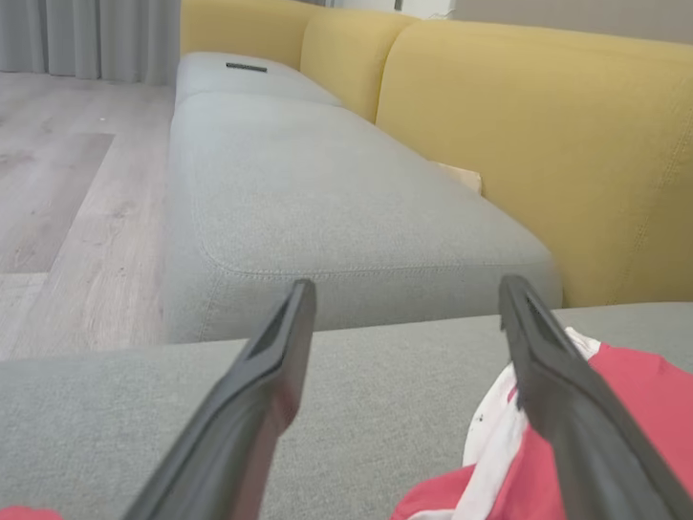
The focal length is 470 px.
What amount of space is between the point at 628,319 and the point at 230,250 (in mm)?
461

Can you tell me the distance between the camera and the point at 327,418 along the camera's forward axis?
0.972 ft

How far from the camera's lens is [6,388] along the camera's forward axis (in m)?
0.306

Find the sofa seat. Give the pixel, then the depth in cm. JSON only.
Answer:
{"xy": [327, 192], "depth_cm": 70.9}

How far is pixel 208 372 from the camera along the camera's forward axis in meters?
0.334

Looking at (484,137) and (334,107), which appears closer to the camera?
(484,137)

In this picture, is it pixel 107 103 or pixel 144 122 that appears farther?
pixel 107 103

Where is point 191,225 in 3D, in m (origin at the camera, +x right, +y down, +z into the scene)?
(-0.203, -0.047, 0.649)

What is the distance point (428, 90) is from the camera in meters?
1.224

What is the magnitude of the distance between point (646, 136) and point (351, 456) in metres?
0.621

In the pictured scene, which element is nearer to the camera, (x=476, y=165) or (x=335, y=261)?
(x=335, y=261)

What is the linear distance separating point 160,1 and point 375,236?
10.459 feet

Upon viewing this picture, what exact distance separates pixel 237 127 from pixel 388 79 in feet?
2.217

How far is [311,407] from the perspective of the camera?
0.306 m

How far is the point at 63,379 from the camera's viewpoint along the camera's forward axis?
0.319 meters

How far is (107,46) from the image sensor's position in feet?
10.229

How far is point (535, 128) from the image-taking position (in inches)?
32.44

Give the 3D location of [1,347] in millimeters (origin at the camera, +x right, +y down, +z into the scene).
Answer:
(-590, 150, 862)
